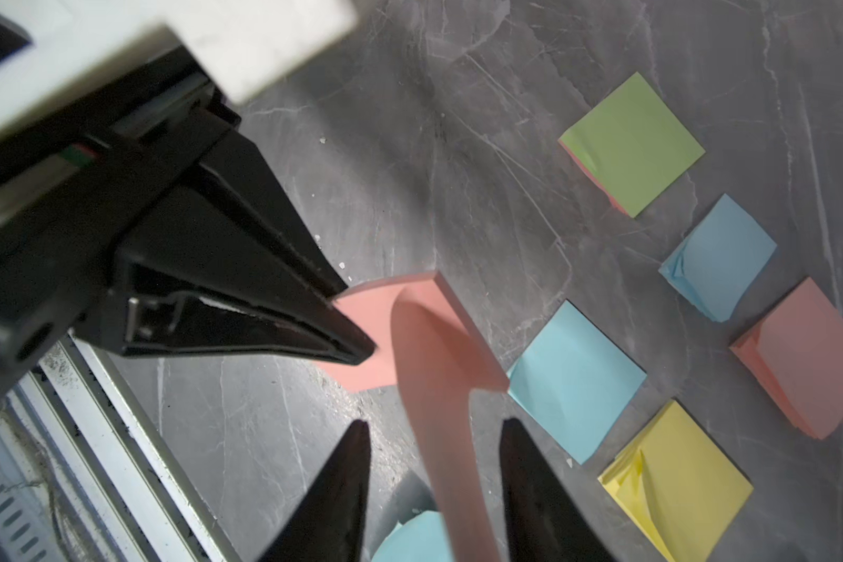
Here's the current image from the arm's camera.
Is the pale green page thinner than 2 inches across? Answer in JSON. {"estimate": false}
what sideways direction should the pale green page move in to be centred in the image horizontally? Answer in JSON. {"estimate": "left"}
